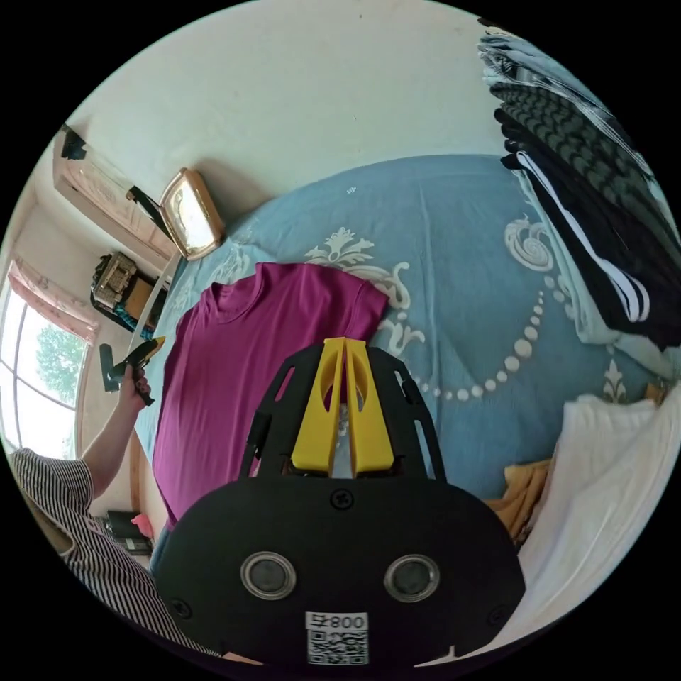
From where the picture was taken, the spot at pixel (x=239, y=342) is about 34.9 cm away.
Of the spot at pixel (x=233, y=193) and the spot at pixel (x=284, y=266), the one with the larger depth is the spot at pixel (x=233, y=193).
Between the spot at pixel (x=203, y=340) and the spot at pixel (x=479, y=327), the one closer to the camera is the spot at pixel (x=479, y=327).
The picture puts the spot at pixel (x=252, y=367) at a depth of 30.9 cm.
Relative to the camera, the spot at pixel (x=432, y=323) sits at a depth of 21.1 cm.
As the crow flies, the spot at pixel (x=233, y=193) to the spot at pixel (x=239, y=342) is 68.7 cm.
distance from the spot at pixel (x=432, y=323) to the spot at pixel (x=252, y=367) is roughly 27.6 cm
